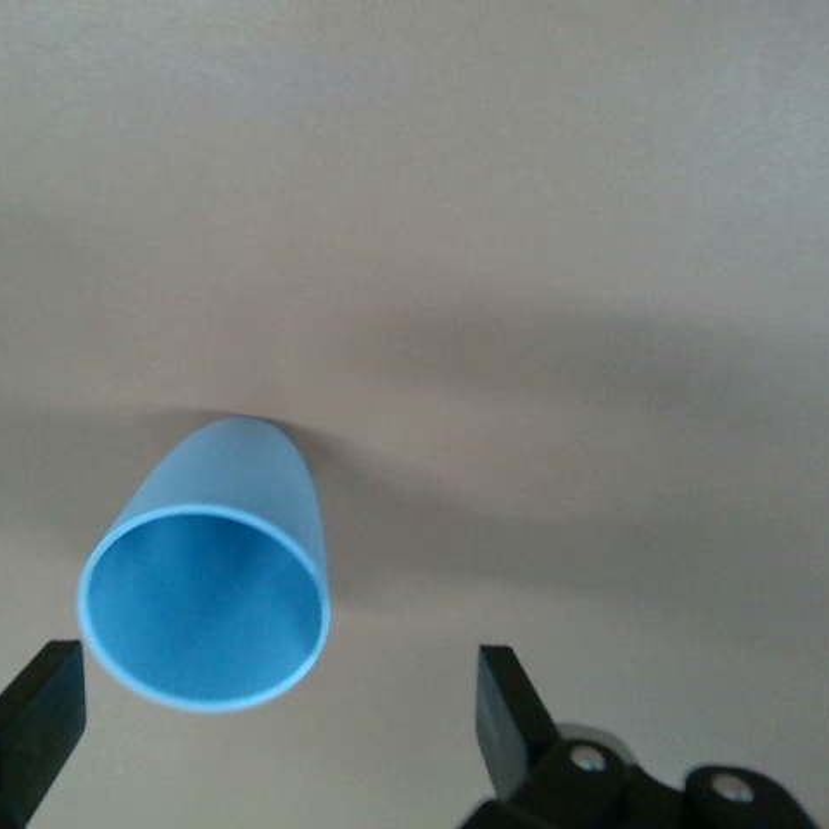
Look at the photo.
Q: Measure how far the blue cup @ (201, 594) is from the gripper's fingertips. Answer in centimetres. Format: JSON
A: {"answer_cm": 11.1}
